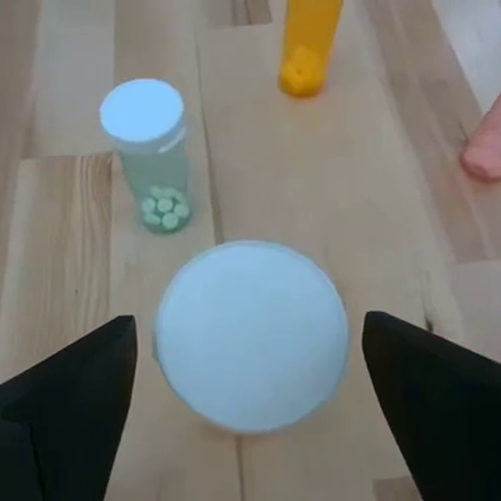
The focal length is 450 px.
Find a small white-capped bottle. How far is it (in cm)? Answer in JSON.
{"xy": [141, 109], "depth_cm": 14.2}
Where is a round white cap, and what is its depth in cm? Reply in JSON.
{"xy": [252, 336], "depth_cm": 10.4}
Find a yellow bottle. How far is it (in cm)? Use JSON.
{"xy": [320, 22], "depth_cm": 18.6}
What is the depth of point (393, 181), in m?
0.200
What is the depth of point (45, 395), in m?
0.066
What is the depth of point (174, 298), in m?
0.109
